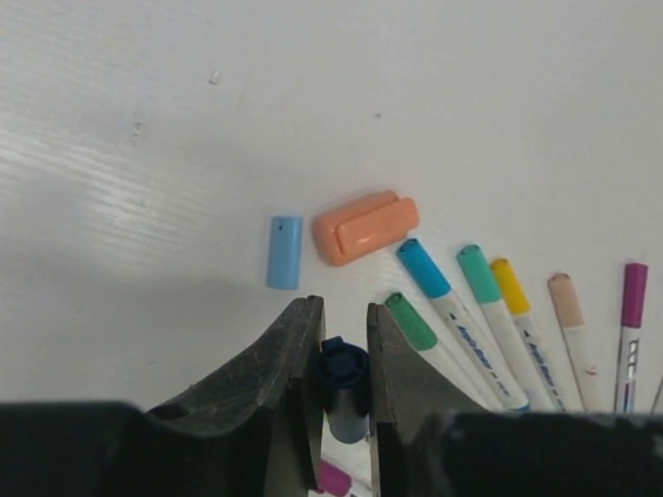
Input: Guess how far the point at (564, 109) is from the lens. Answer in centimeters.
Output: 30.3 cm.
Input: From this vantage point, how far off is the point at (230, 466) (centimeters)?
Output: 5.1 cm.
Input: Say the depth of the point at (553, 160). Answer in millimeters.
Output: 301 mm.
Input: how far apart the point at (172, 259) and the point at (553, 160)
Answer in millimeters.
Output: 215 mm.
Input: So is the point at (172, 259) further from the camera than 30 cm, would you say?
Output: No.
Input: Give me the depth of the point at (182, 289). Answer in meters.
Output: 0.212 m.
